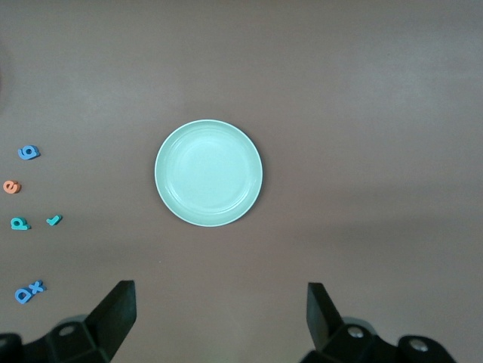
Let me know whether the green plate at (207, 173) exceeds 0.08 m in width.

Yep.

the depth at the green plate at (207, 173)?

55.6 cm.

